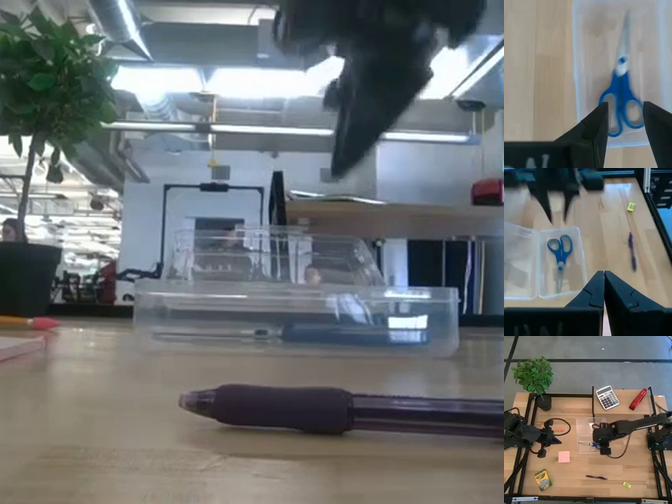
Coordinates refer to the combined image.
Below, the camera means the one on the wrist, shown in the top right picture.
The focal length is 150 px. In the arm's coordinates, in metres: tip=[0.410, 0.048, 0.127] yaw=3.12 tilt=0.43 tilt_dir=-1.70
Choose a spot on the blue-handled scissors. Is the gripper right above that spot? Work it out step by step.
Blue-handled scissors: pixel (621, 95)
Going straight down, the gripper lands at: (613, 99)
Gap right in the image ≈ 0.014 m
Gap up in the image ≈ 0.006 m
Image right, in the arm's axes = (cos(yaw), sin(yaw)) = (cos(3.12), sin(3.12)) = (-1.000, 0.022)
Image up, in the arm's axes = (-sin(yaw), cos(yaw)) = (-0.022, -1.000)
Move = gap right * image right + gap up * image up = 0.014 * (-1.000, 0.022) + 0.006 * (-0.022, -1.000) = (-0.014, -0.006) m
New position = tip + move = (0.410, 0.048) + (-0.014, -0.006) = (0.396, 0.042) m
Distance to move = sqrt((-0.014)^2 + (-0.006)^2) = 0.015 m
Lined up (within 0.02 m)? 0.015 < 0.02, so yes
